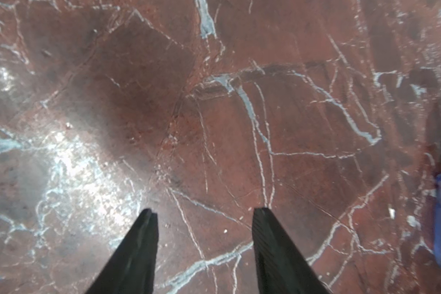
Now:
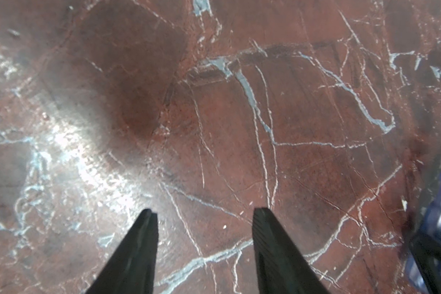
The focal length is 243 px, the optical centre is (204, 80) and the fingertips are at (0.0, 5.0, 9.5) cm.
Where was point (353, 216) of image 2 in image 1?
[344, 222]
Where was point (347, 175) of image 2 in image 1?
[338, 183]
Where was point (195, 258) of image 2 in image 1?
[197, 261]
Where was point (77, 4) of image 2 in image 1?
[101, 27]
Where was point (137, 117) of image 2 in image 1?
[149, 127]
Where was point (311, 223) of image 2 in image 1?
[305, 229]
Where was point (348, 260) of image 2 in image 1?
[340, 265]
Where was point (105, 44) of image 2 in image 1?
[123, 62]
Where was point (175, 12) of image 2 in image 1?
[184, 35]
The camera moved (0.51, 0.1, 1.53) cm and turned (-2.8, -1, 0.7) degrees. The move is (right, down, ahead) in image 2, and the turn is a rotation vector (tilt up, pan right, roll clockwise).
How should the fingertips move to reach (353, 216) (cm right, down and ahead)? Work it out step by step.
In image 1: (344, 222)
Lens distortion: small
With the camera's turn undone = (344, 222) rotated by (2.8, 1, -0.7) degrees = (348, 206)
Shift in y = 206 - 216 = -10 px
Pixels from centre = 206 - 80 = 126 px
Depth = (focal length * move down - pixels from centre * move ahead) / shift = (243 * 0.1 - 126 * 1.53) / (-10) = (24.3 - 192.78) / (-10) = -168.48 / (-10) = 16.8 cm
Right of the camera ~ 10.3 cm
Down from the camera ~ 8.7 cm
From the fingertips = (right, down, depth) - fingertips = (10.3, 8.7, 16.8) - (0.0, 5.0, 9.5) = (10.3, 3.7, 7.3) cm
Between the fingers? no
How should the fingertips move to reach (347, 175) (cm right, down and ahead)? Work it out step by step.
In image 1: (338, 183)
Lens distortion: small
With the camera's turn undone = (338, 183) rotated by (2.8, 1, -0.7) degrees = (342, 169)
Shift in y = 169 - 175 = -6 px, too small to triangulate
Estimated depth ~ 16.2 cm
Right of the camera ~ 9.5 cm
Down from the camera ~ 5.9 cm
From the fingertips = (right, down, depth) - fingertips = (9.5, 5.9, 16.2) - (0.0, 5.0, 9.5) = (9.5, 0.9, 6.7) cm
Between the fingers? no
